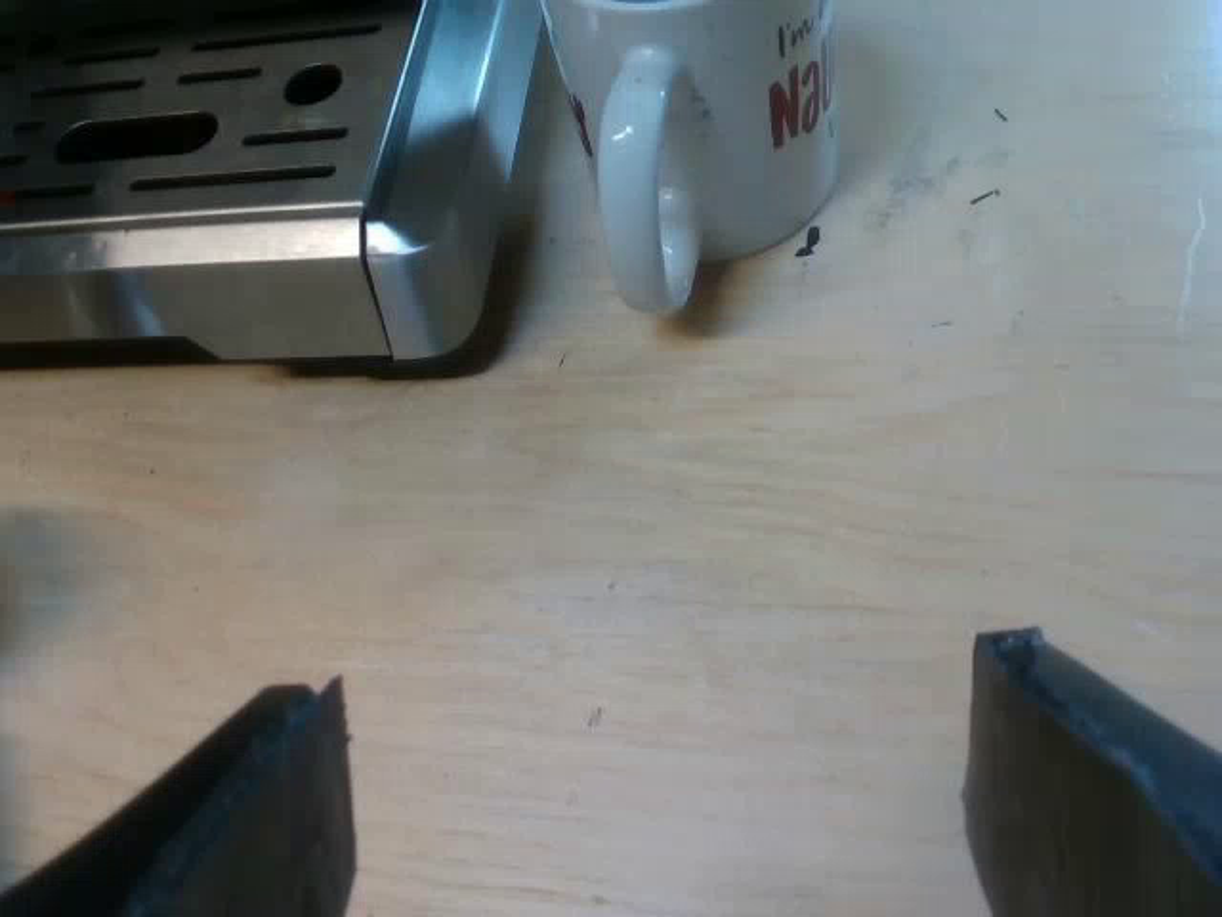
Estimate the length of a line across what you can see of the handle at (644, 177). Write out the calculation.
Real size ~ 7.0 cm
Edges: (631, 52), (659, 314)
Size in the image = sqrt((659 - 631)**2 + (314 - 52)**2) = 263 px
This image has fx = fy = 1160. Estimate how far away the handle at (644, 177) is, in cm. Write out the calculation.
Distance from the camera = focal length * real size / size in the image = 1160 * 7.0 / 263 = 30.9 cm
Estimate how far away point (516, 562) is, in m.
0.328
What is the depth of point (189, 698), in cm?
32.4
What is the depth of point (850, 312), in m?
0.354
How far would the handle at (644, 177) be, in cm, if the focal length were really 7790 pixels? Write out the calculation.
Distance from the camera = focal length * real size / size in the image = 7790 * 7.0 / 263 = 207.3 cm
